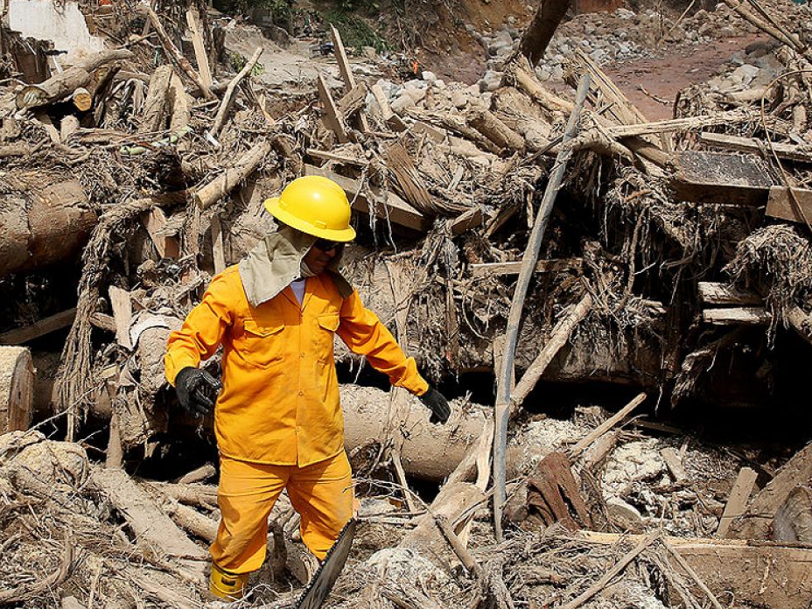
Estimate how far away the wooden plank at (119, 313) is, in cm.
511.7
